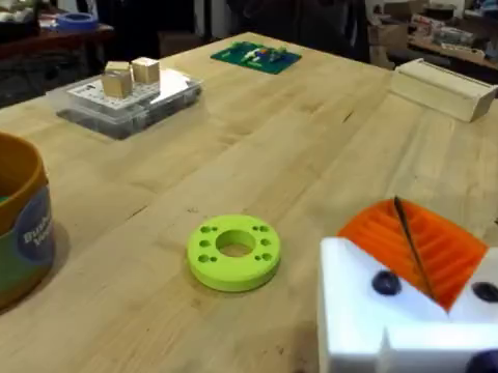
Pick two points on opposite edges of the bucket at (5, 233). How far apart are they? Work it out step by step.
True span ≈ 13.5 cm
Edge pixels: (15, 137), (15, 302)
Span in the image = 302 − 137 = 165 px
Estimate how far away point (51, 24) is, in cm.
128.7
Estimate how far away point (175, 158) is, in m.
0.498
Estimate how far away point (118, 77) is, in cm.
52.4
